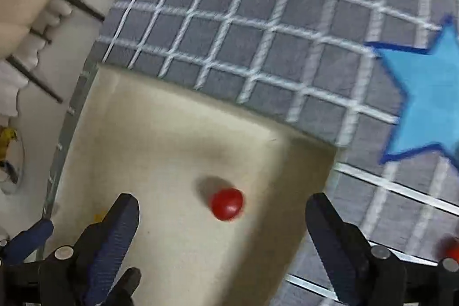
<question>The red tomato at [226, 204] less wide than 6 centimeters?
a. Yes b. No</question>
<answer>a.</answer>
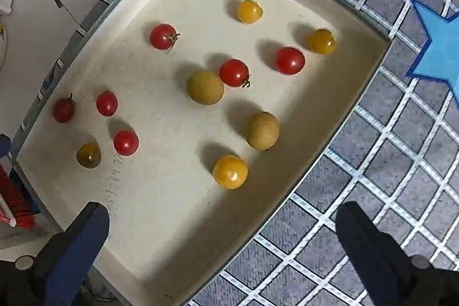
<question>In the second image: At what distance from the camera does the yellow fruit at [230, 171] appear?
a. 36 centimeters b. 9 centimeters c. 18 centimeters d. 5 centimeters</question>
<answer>c.</answer>
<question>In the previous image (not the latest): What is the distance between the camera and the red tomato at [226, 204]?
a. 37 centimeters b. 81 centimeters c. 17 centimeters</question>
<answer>c.</answer>
